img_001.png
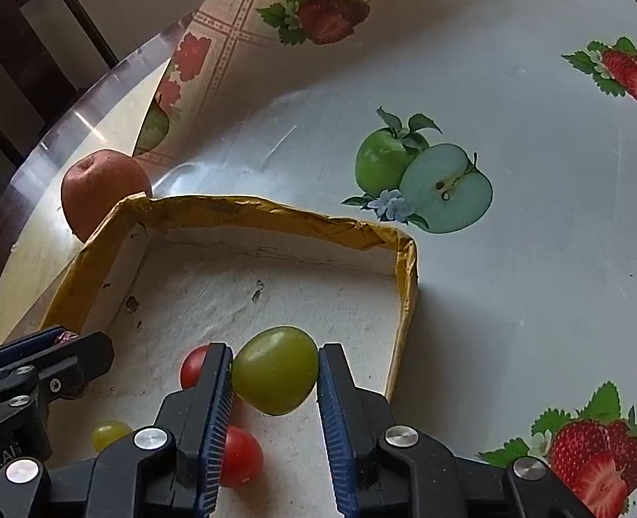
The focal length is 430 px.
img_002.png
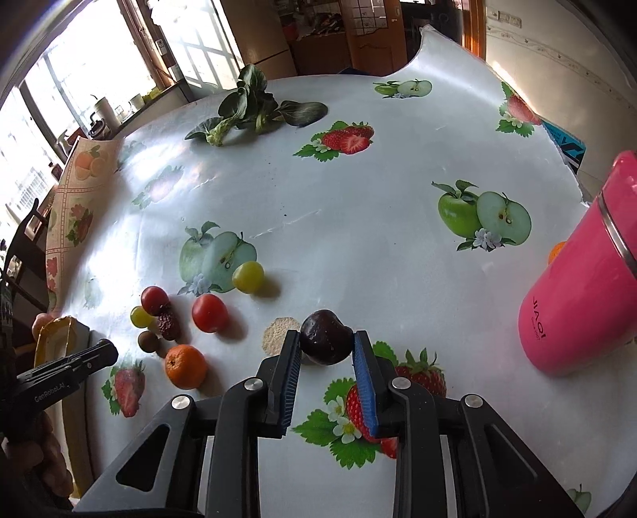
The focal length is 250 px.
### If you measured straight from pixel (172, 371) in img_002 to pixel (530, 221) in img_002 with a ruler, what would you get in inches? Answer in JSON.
{"value_in": 12.5}

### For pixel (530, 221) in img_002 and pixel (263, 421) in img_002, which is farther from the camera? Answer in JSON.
{"value": "pixel (530, 221) in img_002"}

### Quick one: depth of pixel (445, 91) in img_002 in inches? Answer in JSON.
{"value_in": 9.9}

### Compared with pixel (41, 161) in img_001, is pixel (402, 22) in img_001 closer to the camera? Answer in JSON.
{"value": true}

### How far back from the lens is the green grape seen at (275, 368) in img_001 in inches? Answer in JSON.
{"value_in": 4.5}

